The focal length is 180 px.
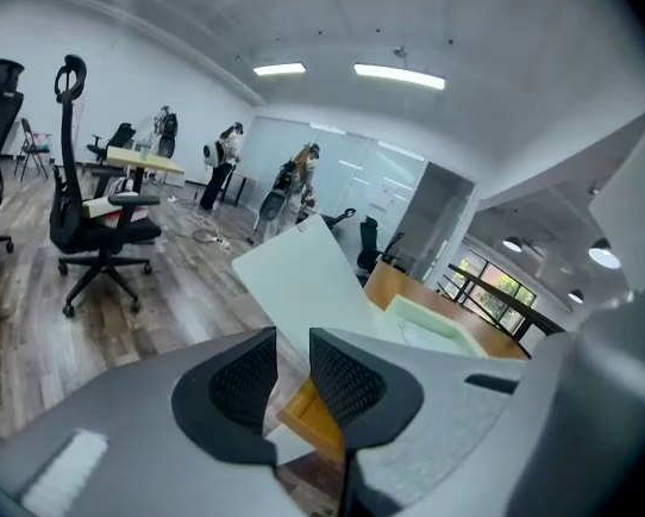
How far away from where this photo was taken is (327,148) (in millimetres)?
3247

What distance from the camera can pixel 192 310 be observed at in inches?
38.54

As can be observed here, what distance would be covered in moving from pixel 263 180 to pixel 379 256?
121.74 inches

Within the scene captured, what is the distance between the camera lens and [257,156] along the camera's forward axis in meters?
3.875

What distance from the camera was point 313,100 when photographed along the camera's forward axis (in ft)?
10.414

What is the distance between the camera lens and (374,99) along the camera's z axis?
2.753 m

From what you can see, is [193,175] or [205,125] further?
[193,175]

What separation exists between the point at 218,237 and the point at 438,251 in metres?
3.611

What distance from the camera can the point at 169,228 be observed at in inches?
62.15

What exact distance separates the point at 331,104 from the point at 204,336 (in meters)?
4.452

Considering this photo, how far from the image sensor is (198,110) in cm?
260.7

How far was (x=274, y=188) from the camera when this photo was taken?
7.371 feet

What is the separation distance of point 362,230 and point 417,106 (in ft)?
8.559

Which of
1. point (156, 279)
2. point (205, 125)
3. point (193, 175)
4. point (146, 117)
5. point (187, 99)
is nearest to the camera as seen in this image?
point (156, 279)

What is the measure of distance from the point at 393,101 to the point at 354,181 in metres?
1.807

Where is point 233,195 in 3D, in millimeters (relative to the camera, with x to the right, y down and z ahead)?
(-2217, -1571, 3986)

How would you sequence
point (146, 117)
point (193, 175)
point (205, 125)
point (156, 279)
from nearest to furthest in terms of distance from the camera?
point (156, 279)
point (146, 117)
point (205, 125)
point (193, 175)

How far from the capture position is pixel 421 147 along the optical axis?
8.707ft

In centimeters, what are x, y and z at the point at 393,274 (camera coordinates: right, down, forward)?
(35.7, 8.3, 89.2)

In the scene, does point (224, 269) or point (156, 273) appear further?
point (224, 269)

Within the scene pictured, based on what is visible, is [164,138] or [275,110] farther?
[275,110]

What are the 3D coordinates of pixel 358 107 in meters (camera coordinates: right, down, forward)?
(0.830, -2.980, 2.899)

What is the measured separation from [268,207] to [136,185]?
1.581 metres
